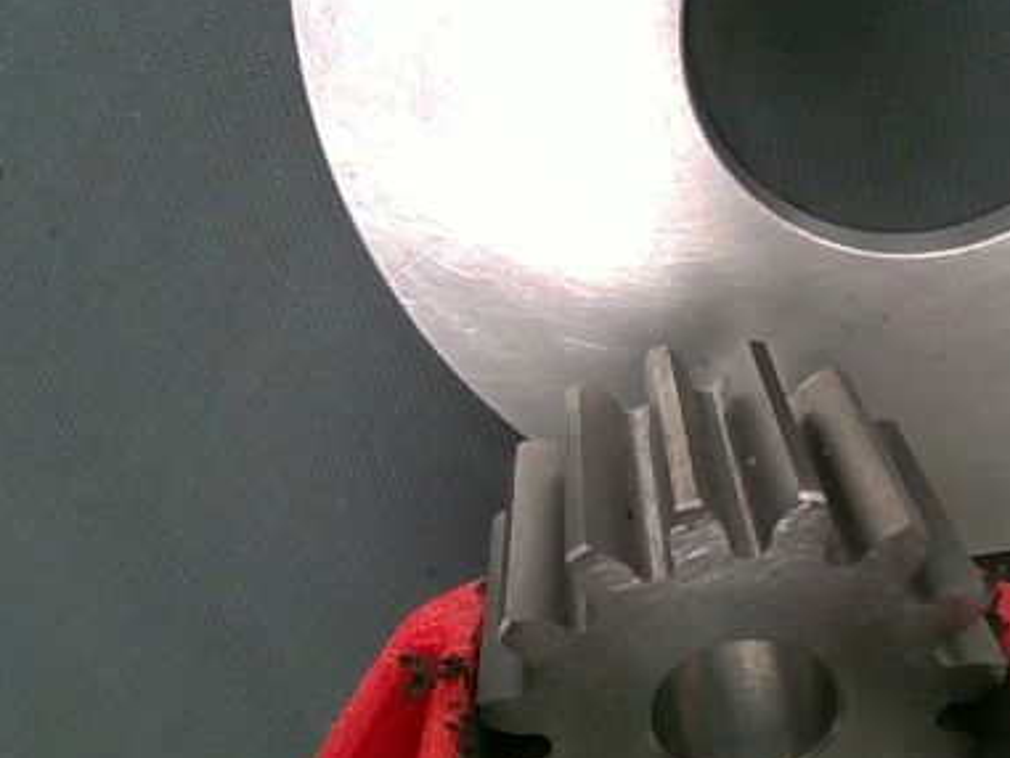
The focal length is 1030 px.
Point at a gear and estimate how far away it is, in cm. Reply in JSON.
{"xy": [738, 595], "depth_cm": 7.6}
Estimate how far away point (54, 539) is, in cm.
15.7
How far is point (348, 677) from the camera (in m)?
0.164
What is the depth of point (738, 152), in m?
0.121
